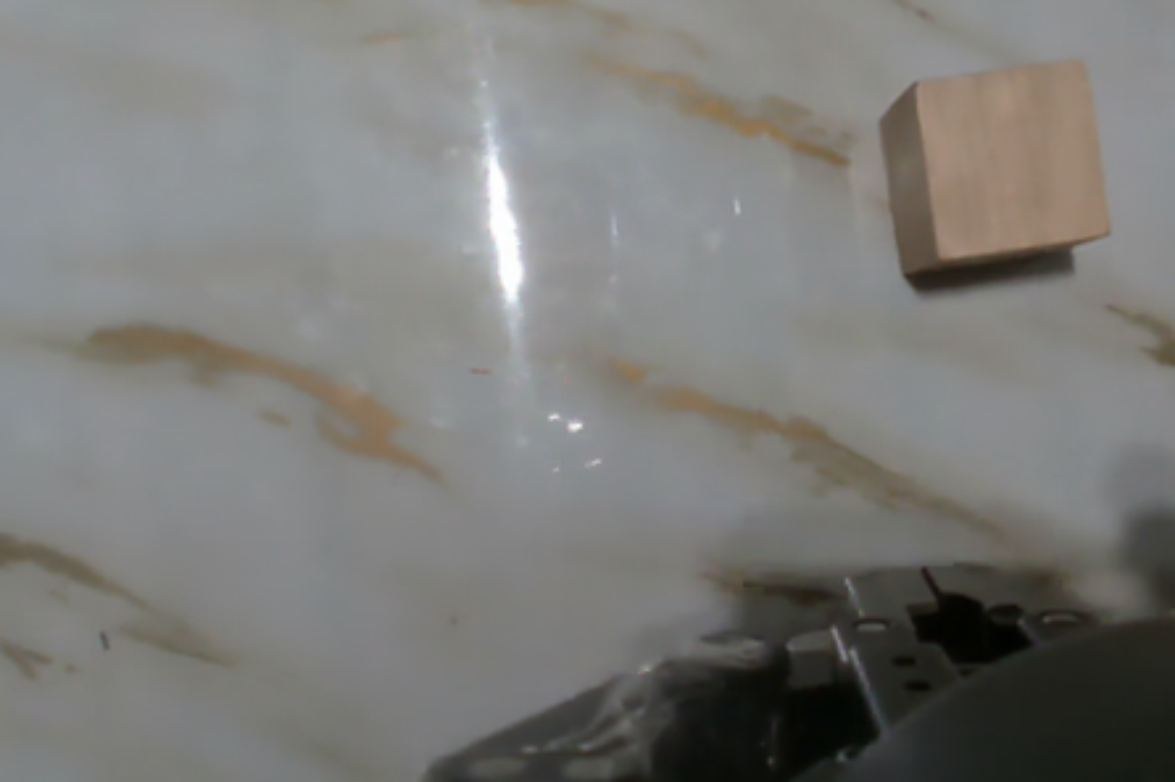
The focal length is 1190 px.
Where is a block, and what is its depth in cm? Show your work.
Location: (991, 135)
Edge pixels: (980, 75), (1006, 257)
Apparent size = √((1006 − 980)² + (257 − 75)²) = 184 px
Real size ≈ 5.1 cm
Distance from the camera = focal length × real size / apparent size = 1190 × 5.1 / 184 = 33.0 cm
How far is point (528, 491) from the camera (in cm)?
36.1
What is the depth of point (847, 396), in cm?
37.0
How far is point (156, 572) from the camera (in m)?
0.351
